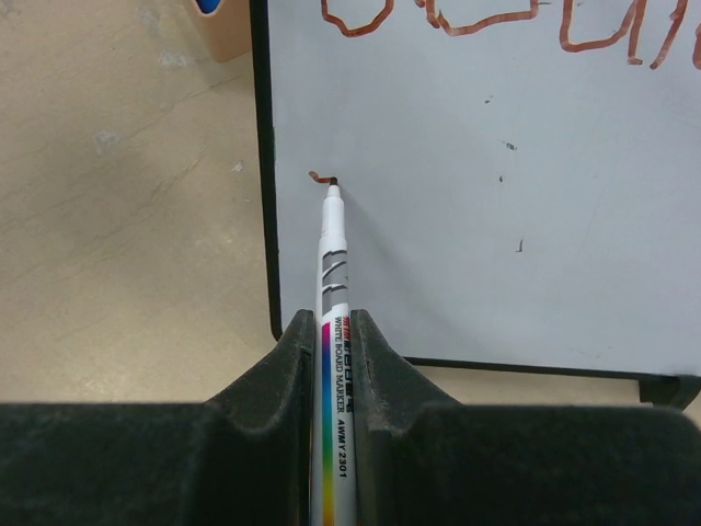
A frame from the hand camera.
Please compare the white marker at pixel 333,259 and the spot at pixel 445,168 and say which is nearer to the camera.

the white marker at pixel 333,259

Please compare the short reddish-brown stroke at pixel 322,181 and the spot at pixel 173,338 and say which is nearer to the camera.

the short reddish-brown stroke at pixel 322,181

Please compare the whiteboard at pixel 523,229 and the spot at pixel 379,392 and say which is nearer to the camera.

the spot at pixel 379,392

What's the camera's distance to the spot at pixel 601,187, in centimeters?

18.3 centimeters

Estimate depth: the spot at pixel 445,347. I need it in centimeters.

24.5 centimeters

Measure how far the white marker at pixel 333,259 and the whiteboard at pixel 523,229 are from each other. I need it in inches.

3.5 inches

